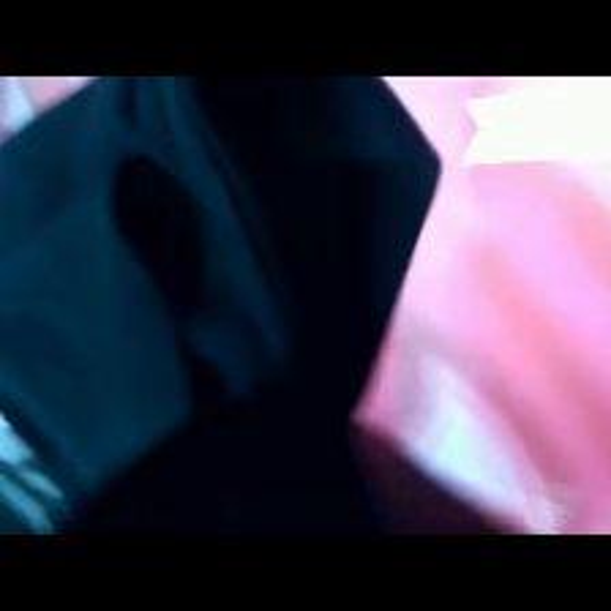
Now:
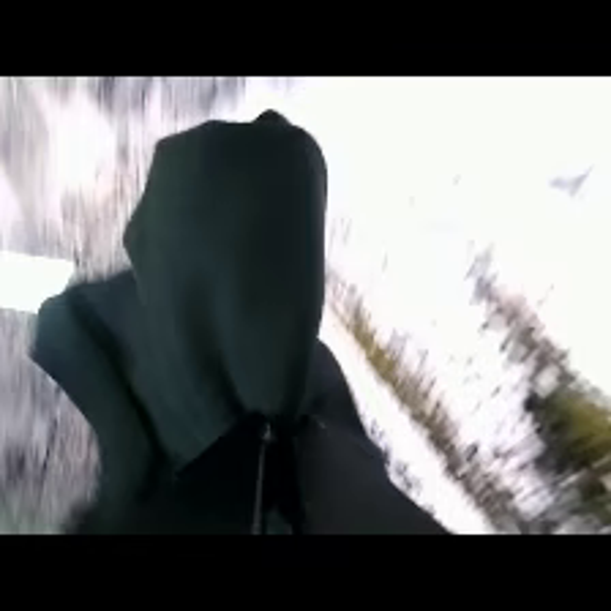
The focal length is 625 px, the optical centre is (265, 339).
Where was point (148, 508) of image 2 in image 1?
on the gripper
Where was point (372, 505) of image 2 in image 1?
on the gripper
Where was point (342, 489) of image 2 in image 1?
on the gripper
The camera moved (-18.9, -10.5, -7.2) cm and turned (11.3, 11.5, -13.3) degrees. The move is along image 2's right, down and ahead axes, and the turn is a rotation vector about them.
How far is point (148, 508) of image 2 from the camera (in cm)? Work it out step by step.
Match in image 1: it moves with the camera, so can't triangulate
Depth: about 10.7 cm
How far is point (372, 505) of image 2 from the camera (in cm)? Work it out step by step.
Match in image 1: it moves with the camera, so can't triangulate
Depth: about 10.9 cm
